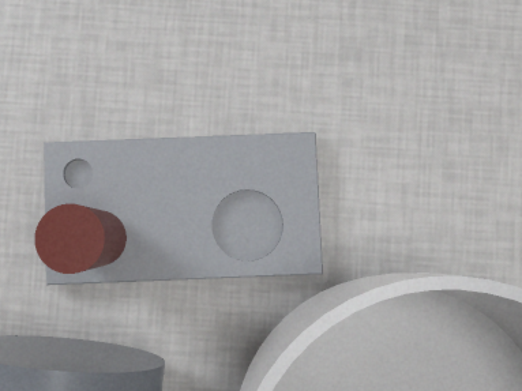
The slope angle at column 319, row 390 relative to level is 0°.
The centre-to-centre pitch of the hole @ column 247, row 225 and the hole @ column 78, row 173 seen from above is 2.3 in.
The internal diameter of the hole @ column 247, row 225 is 0.9 in.
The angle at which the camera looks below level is 86°.
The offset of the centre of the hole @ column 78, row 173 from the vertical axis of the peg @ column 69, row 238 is 0.9 in.
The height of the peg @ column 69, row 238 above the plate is 2.2 in.
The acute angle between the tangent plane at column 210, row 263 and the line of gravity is 90°.
